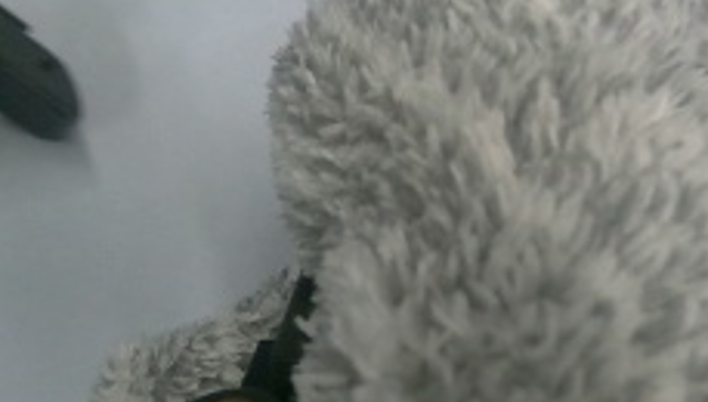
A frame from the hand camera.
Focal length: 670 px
Operator: how much deeper in the frame is the spot at pixel (190, 153) than the fluffy sock at (539, 360)
Round it. Say it as you would aloud.
Robot: ten centimetres
Operator: how much deeper in the frame is the spot at pixel (57, 149) than the spot at pixel (143, 341)
Round it. Say it as you would aloud.
Robot: four centimetres
Operator: how much deeper in the frame is the spot at pixel (153, 60) than the spot at pixel (17, 88)
Round it. Say it as you would aloud.
Robot: two centimetres
Operator: how much deeper in the frame is the spot at pixel (109, 72) than the spot at pixel (548, 273)
Round it. Say it as you would aloud.
Robot: eleven centimetres
